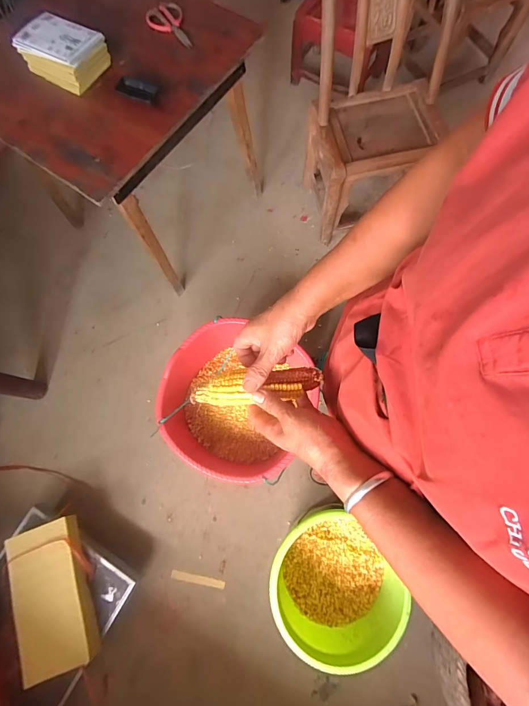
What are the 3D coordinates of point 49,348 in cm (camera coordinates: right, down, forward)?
(-85.6, -3.0, 138.7)

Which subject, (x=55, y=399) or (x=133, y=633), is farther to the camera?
(x=55, y=399)

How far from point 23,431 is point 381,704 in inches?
58.61

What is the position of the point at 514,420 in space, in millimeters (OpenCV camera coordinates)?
(122, 32, 167)

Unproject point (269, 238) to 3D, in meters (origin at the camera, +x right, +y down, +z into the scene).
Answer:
(0.020, -0.523, 1.497)

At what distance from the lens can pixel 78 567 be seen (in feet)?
3.590

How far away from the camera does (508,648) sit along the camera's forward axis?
9.77 inches

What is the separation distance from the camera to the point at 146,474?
1281 millimetres

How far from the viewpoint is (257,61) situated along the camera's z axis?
1.353 meters

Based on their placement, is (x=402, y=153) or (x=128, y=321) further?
(x=128, y=321)

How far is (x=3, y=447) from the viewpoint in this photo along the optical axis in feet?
4.337

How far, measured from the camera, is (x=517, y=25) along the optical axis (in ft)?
4.704

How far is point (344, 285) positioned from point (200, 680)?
4.398 feet

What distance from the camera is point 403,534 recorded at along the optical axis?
0.308 metres

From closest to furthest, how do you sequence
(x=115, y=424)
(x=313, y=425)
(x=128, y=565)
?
(x=313, y=425)
(x=128, y=565)
(x=115, y=424)

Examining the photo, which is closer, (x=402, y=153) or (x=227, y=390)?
(x=227, y=390)

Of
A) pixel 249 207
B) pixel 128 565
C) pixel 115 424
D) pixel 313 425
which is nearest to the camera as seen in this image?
pixel 313 425

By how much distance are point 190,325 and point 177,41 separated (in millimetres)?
916

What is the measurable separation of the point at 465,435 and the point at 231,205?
59.51 inches

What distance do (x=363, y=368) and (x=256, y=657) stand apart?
1240 millimetres

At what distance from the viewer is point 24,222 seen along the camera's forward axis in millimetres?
1438

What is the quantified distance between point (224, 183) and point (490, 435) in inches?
67.21

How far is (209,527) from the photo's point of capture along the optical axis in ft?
4.098
